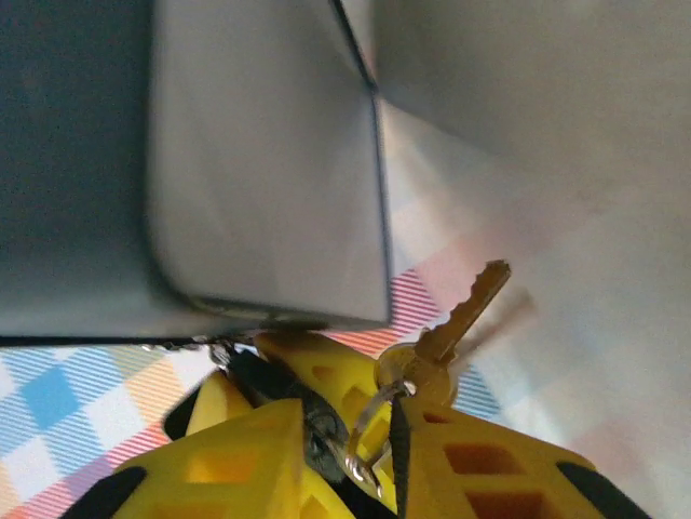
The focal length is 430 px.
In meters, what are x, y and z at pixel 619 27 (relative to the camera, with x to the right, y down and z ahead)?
(0.043, -0.036, 0.065)

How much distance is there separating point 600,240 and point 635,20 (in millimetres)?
56

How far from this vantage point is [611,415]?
0.170 m

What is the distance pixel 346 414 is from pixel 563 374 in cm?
13.9

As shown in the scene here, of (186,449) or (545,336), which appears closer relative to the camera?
(186,449)

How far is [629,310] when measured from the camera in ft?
0.359

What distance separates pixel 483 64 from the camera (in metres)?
0.108

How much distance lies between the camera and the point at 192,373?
27.85 inches

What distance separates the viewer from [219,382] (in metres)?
0.106

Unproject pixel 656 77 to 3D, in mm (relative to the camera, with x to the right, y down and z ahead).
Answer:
(48, -28, 63)

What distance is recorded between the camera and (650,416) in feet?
0.443

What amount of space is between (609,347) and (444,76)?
10.1cm

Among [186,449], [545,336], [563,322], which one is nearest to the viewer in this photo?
[186,449]

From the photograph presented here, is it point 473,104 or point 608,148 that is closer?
point 608,148

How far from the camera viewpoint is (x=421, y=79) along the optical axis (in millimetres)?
154

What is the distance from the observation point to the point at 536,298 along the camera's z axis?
17.6 cm

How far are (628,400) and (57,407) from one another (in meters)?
0.807
